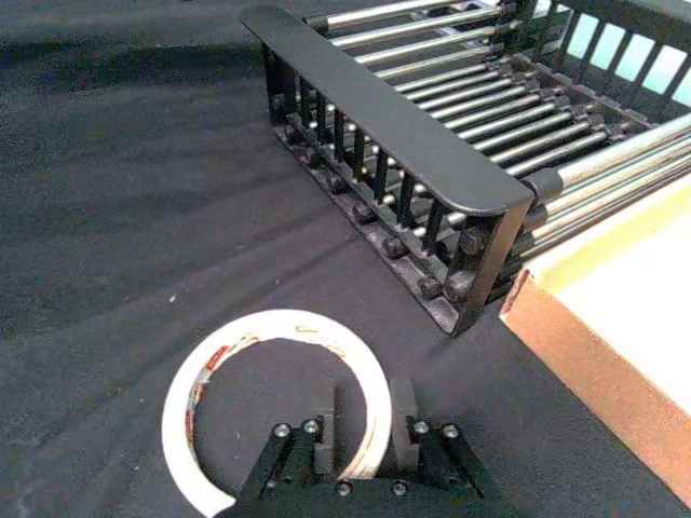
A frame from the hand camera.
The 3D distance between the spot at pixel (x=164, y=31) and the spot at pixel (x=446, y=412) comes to 48.9 centimetres.
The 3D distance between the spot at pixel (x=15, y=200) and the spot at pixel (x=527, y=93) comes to 39.1 centimetres.
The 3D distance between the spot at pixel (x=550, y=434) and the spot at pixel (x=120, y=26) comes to 56.1 centimetres.
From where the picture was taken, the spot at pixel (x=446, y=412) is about 18.5 centimetres away.
